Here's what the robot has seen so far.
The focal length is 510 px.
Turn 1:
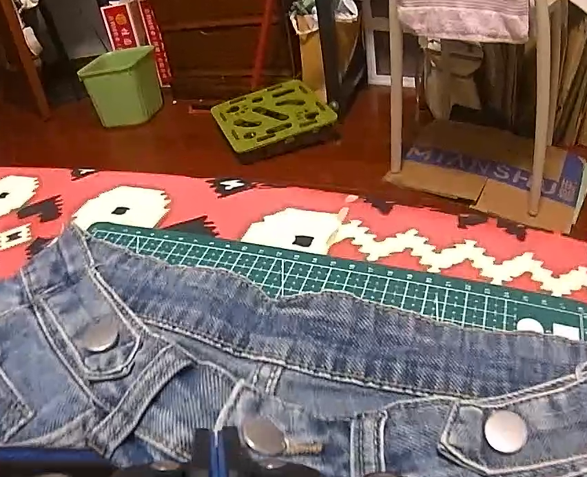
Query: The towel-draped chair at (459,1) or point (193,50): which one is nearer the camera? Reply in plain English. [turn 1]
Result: The towel-draped chair at (459,1), it seems.
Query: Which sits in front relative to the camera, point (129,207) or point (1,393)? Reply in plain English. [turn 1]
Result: Going with point (1,393).
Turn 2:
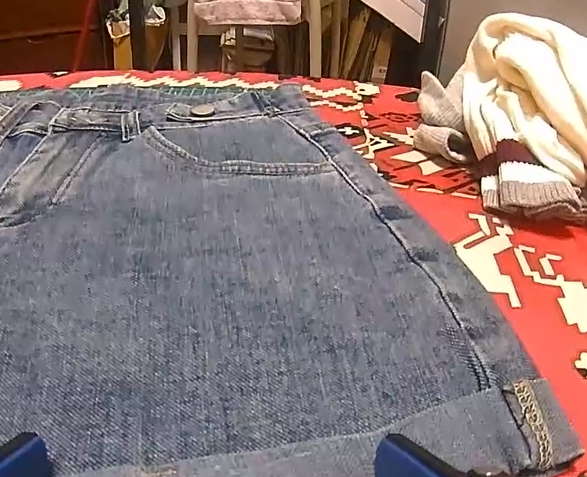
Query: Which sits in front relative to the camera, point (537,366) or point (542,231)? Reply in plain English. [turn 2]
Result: That would be point (537,366).
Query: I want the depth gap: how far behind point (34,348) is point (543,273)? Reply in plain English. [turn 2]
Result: By about 87 mm.
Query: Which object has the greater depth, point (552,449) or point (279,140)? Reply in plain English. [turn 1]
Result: point (279,140)
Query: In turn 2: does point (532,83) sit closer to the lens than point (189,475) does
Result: No.
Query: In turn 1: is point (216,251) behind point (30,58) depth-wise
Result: No.
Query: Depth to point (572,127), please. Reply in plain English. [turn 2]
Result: Approximately 282 mm.
